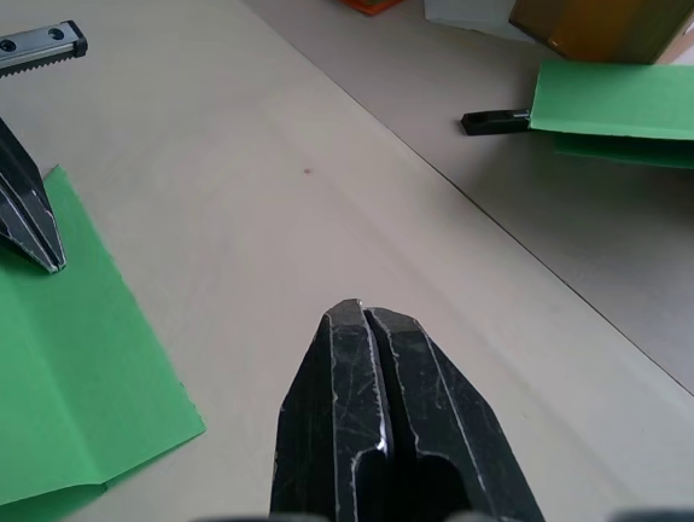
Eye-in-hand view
sensor-to-green paper at column 56, row 372 distance: 7 inches
camera range to the spot at column 426, row 191: 10 inches
estimated depth of the spot at column 553, row 369: 8 inches
depth of the spot at column 4, row 499: 5 inches
